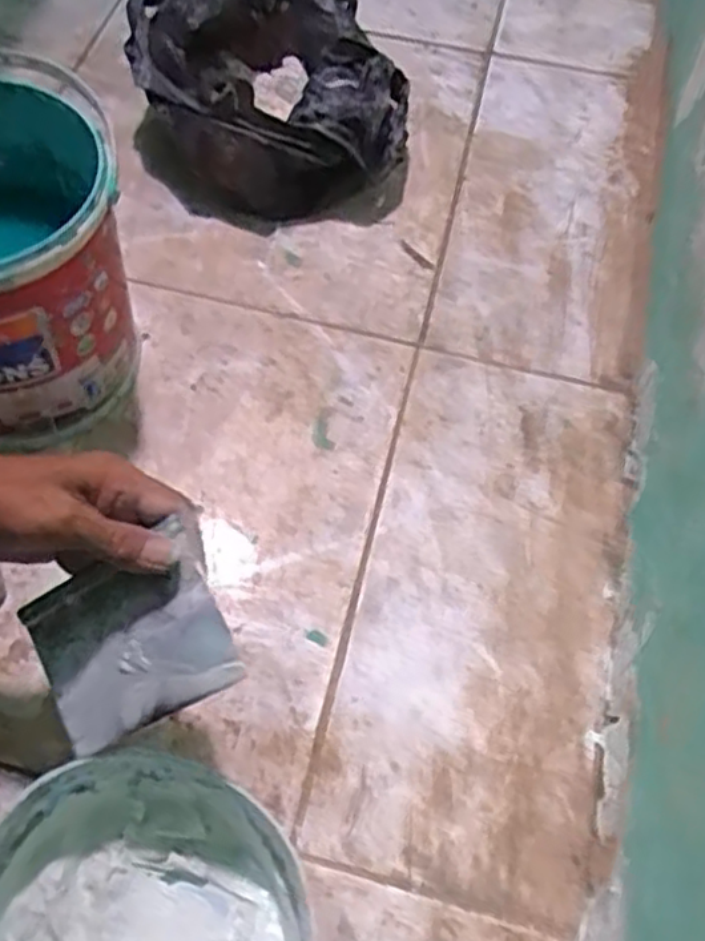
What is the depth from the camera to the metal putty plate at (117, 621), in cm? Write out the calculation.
Edges: (46, 680), (213, 596)
Real size across the view ≈ 10.0 cm
Size in the image = √((213 - 46)² + (680 - 596)²) = 187 px
Focal length ≈ 860 px
Distance from the camera = focal length × real size / size in the image = 860 × 10.0 / 187 = 46.0 cm
